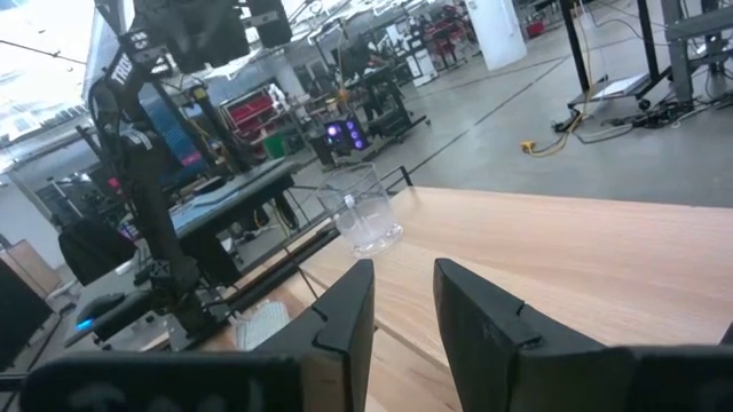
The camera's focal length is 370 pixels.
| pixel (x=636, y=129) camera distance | 2.545 m |
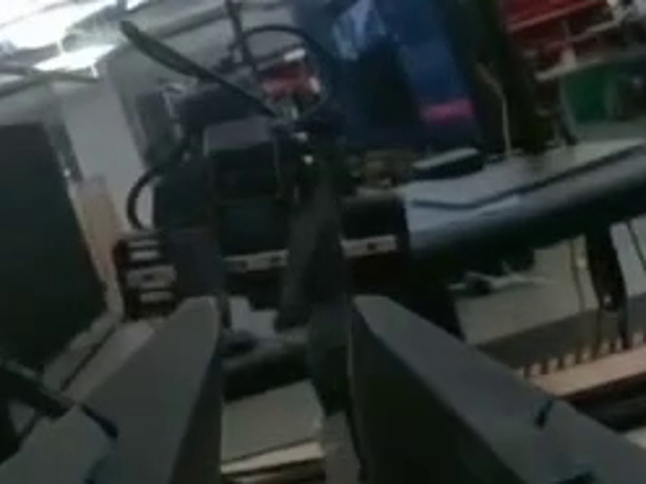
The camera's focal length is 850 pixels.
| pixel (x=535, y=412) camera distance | 0.077 m |
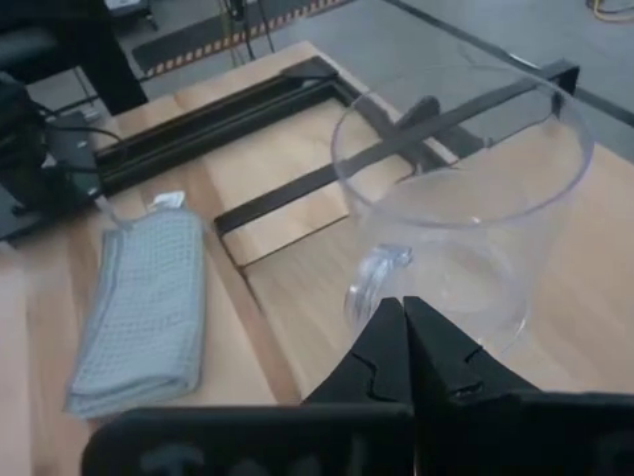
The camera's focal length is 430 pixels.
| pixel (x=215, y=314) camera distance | 0.381 m |
